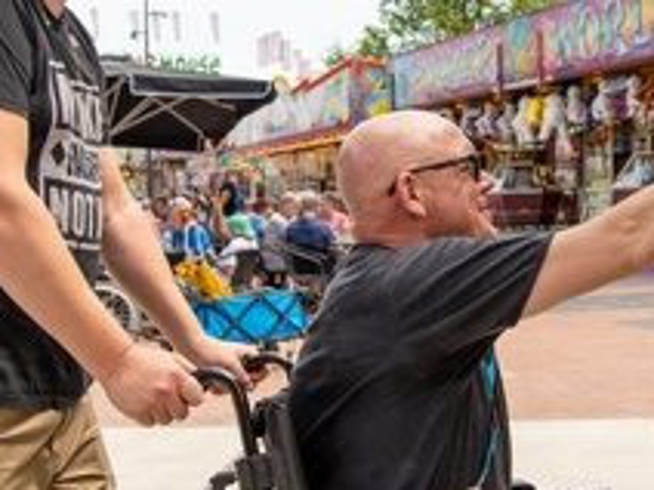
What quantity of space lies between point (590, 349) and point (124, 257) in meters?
7.01

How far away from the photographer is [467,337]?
1.85 meters

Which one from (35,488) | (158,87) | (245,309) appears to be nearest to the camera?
(35,488)

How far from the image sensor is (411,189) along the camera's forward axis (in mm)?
2036

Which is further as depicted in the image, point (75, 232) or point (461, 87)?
point (461, 87)

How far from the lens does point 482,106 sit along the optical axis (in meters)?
23.6

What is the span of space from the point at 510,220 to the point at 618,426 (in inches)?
563

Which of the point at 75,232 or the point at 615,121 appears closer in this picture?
the point at 75,232

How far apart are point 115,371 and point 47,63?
1.87ft

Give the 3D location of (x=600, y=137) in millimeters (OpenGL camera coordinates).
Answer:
(4281, 1696, -19774)

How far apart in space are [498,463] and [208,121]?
9346 mm

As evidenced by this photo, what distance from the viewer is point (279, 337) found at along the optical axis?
29.5 feet

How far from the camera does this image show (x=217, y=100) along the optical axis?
35.1ft

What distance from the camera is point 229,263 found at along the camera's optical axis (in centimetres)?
1363

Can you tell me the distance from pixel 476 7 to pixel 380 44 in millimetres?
3744

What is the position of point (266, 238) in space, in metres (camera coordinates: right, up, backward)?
(-0.59, 0.06, -12.90)

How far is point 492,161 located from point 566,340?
13.7m

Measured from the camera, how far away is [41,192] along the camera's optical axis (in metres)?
2.17

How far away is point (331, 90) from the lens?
104 ft

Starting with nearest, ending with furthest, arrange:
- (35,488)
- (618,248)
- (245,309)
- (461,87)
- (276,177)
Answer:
(618,248), (35,488), (245,309), (461,87), (276,177)

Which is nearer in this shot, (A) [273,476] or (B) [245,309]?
(A) [273,476]

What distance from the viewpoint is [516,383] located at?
7.71 meters

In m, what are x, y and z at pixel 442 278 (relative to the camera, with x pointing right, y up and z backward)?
(0.17, -0.05, -1.86)
